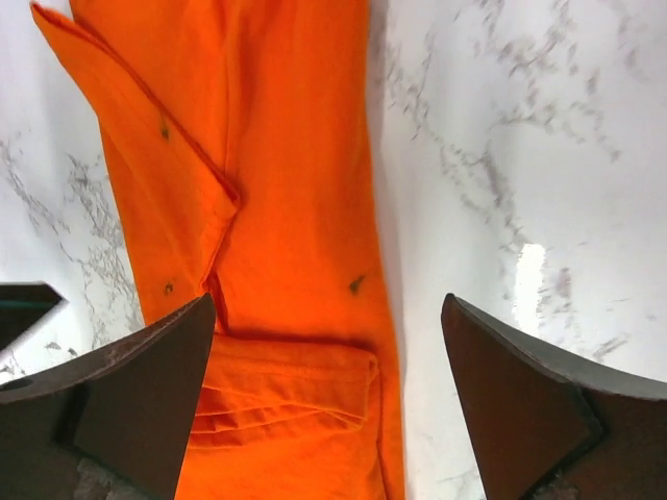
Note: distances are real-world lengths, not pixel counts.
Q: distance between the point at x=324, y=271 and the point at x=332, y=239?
Straight-line distance, the point at x=324, y=271 to the point at x=332, y=239: 17 mm.

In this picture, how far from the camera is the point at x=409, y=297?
Relative to the camera, the point at x=409, y=297 sits at a depth of 223 mm.

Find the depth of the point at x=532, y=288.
The picture puts the point at x=532, y=288 at a depth of 203 mm.

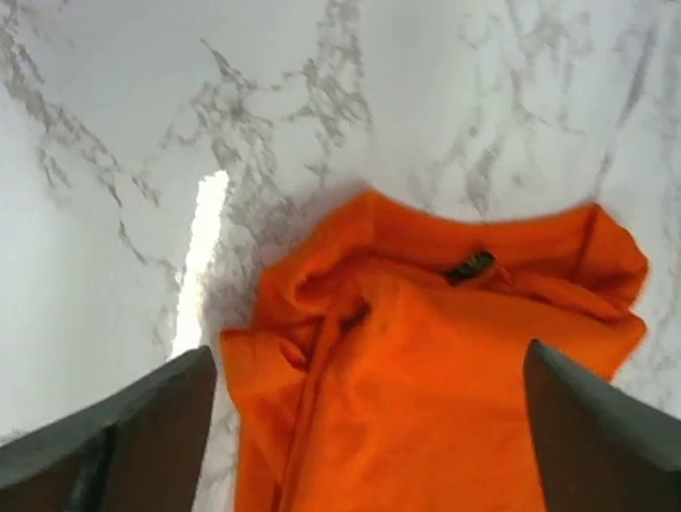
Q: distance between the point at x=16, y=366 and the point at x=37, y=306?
Straight-line distance, the point at x=16, y=366 to the point at x=37, y=306: 23 mm.

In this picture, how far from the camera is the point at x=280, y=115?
Relative to the camera, the point at x=280, y=115 sits at a depth of 225 mm.

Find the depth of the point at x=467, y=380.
The picture puts the point at x=467, y=380 at a depth of 267 mm.

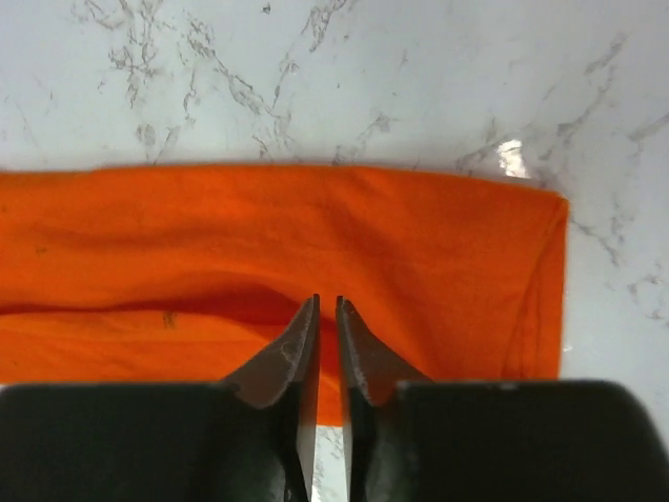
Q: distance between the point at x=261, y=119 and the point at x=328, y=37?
Straight-line distance, the point at x=261, y=119 to the point at x=328, y=37: 51 mm.

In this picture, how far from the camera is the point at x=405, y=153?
Relative to the camera, the point at x=405, y=153 sits at a depth of 192 mm.

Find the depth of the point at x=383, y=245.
The picture puts the point at x=383, y=245 at a depth of 201 mm.

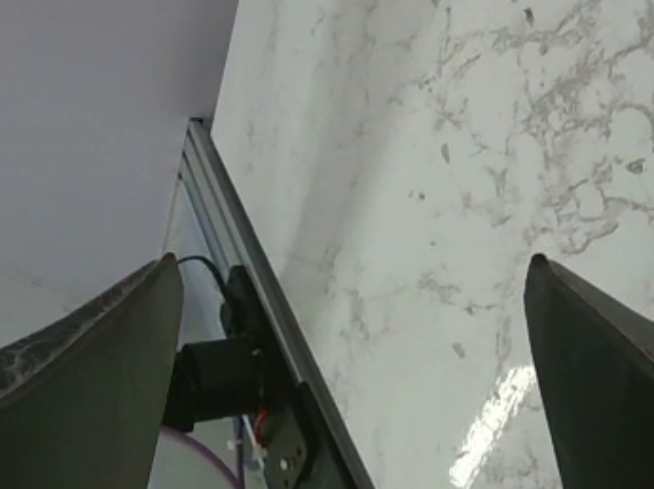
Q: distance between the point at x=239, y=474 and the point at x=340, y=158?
Straight-line distance, the point at x=239, y=474 to the point at x=340, y=158: 322 mm.

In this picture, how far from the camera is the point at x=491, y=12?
Relative to the camera, the point at x=491, y=12 sits at a depth of 352 mm.

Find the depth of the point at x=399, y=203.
The picture puts the point at x=399, y=203 at a depth of 439 mm.

